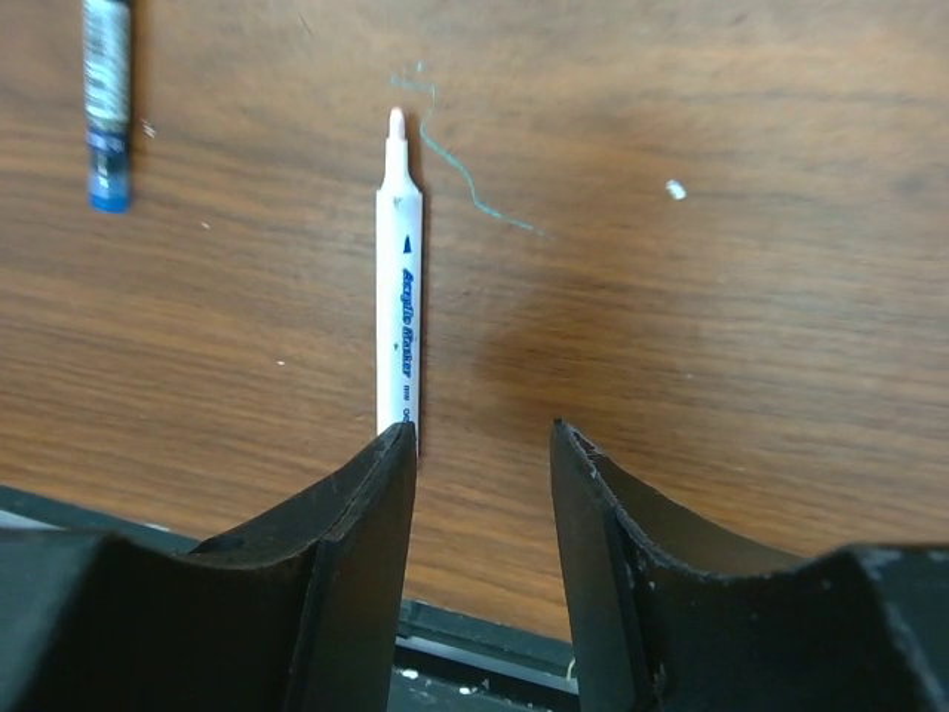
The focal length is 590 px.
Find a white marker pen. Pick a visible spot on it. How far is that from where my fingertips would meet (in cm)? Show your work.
Where the fingertips would meet: at (480, 435), depth ≈ 14.9 cm
White marker pen: at (396, 199), depth ≈ 15.5 cm
Forward = object depth - fingertip depth = 15.5 - 14.9 = 0.6 cm
Right of the fingertips ≈ -2.3 cm
Down from the fingertips ≈ -6.2 cm
Straight-line distance = √(forward² + right² + down²) = √(0.6² + (-2.3)² + (-6.2)²) = 6.6 cm
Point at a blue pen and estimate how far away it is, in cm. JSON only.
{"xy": [107, 144], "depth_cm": 16.6}
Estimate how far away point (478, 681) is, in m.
0.232
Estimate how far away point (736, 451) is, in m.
0.170
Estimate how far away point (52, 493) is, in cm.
24.4
